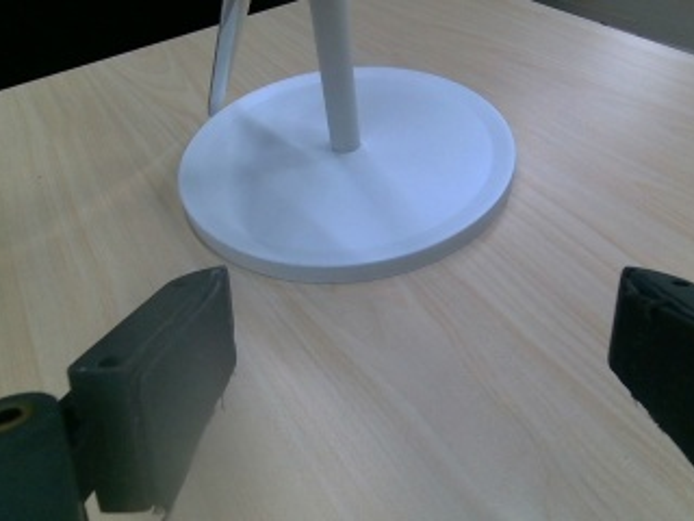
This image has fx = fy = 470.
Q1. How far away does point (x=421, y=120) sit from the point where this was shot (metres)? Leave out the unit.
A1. 0.309

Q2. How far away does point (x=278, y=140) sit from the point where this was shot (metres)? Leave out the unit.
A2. 0.310

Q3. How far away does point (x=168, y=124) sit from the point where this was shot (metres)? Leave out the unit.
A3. 0.359

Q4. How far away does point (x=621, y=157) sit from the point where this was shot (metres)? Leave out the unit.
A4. 0.280

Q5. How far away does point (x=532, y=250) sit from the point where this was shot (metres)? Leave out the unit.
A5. 0.237

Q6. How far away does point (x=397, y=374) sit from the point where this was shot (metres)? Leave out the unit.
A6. 0.198

